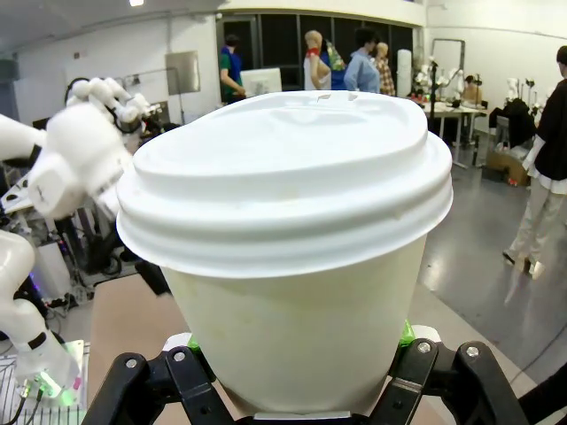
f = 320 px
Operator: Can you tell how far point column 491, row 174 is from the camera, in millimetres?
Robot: Seen from the camera, point column 491, row 174 lies at a depth of 3872 mm.
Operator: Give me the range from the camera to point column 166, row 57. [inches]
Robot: The distance between the lens and point column 166, row 57 is 209.7 in.
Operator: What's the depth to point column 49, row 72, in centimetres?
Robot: The distance from the camera to point column 49, row 72 is 445.7 cm.
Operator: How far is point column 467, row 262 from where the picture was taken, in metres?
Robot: In camera coordinates, point column 467, row 262 has a depth of 2.265 m.
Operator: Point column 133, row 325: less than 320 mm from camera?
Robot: Nope.
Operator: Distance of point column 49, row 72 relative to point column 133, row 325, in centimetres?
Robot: The distance of point column 133, row 325 from point column 49, row 72 is about 632.0 cm.
